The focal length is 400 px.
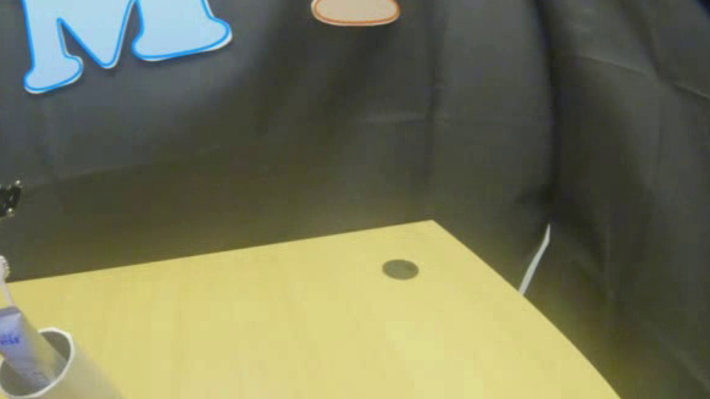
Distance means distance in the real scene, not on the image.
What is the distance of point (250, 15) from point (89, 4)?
27.1 centimetres

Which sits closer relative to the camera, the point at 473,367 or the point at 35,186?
the point at 473,367

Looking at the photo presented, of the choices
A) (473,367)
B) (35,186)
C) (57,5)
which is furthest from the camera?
(35,186)

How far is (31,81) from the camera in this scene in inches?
19.15

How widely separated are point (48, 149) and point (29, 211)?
0.144 meters

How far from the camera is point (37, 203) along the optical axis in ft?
1.779

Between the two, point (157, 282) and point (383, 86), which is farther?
point (383, 86)

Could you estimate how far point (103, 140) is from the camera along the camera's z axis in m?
0.553

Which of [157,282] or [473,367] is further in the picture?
[157,282]

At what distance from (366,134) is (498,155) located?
0.846 feet

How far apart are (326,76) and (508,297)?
1.484 feet

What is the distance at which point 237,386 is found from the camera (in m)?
0.360

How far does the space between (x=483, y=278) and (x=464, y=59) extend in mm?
407

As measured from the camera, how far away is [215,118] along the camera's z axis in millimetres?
586

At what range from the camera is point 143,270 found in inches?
23.69

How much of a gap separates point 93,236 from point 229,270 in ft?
0.887

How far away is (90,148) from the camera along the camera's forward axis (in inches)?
21.65

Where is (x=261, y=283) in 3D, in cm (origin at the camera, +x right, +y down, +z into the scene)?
(-13.7, 14.2, 56.6)

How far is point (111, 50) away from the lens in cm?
51.4

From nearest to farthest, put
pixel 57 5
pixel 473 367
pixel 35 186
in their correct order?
pixel 473 367, pixel 57 5, pixel 35 186

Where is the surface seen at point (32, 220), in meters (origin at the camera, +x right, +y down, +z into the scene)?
(-0.576, 0.022, 0.547)

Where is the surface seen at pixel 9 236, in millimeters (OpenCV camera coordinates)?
(-640, 54, 536)

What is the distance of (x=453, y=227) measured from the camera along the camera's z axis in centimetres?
74.6
